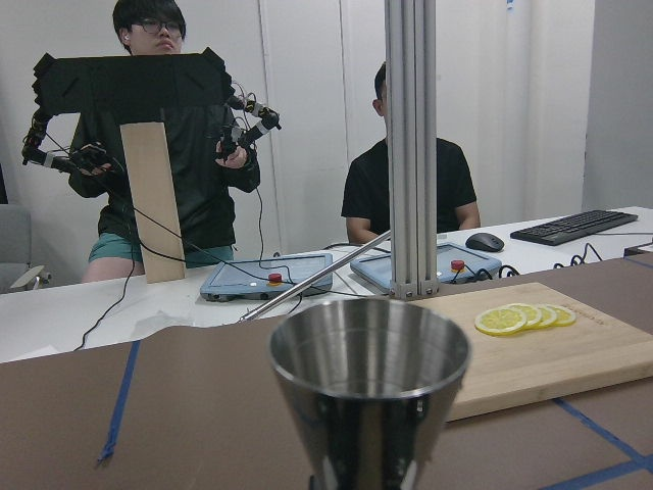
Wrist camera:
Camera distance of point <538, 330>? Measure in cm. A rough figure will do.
52 cm, roughly.
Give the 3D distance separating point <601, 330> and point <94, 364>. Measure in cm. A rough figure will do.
Roughly 62 cm.
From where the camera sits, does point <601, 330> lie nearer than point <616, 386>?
No
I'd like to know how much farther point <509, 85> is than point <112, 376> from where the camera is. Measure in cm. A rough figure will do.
Estimated 190 cm.
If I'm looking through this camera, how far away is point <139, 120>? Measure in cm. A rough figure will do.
103 cm or so.
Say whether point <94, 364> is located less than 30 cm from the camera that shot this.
No
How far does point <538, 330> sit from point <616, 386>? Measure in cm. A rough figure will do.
10 cm
